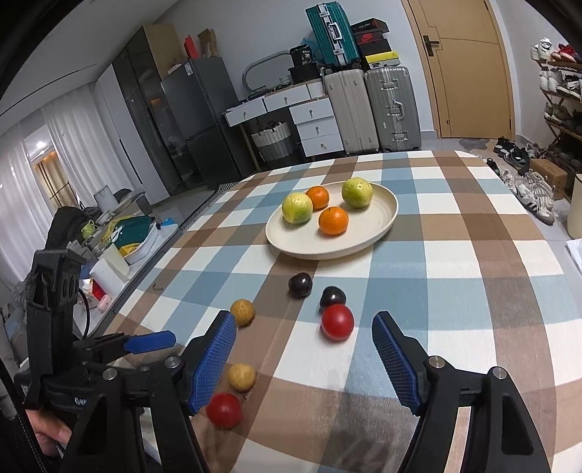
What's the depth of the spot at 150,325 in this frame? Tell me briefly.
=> It's roughly 29.6 cm from the lens.
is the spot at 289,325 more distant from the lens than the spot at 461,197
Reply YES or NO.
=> NO.
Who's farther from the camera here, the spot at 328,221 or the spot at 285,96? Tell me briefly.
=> The spot at 285,96 is further.
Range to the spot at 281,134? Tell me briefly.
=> Around 195.5 cm.
